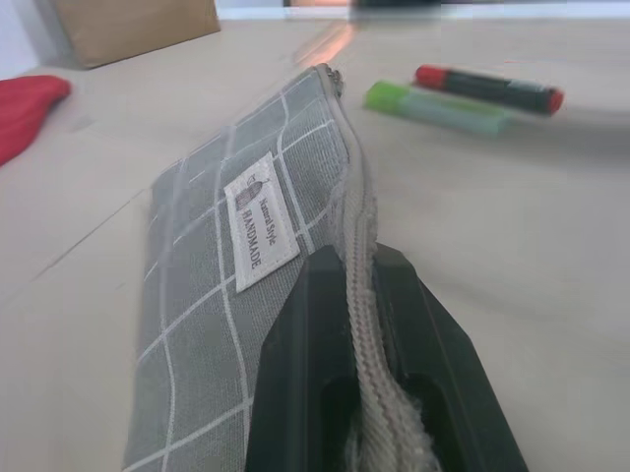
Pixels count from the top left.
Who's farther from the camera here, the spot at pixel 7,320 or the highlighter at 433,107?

The highlighter at 433,107

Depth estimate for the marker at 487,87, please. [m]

~0.312 meters

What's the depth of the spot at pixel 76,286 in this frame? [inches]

~8.1 inches

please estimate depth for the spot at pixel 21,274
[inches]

~8.6 inches

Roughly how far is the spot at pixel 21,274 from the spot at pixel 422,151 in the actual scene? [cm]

~25.8 centimeters

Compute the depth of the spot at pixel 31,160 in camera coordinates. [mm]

~335 millimeters

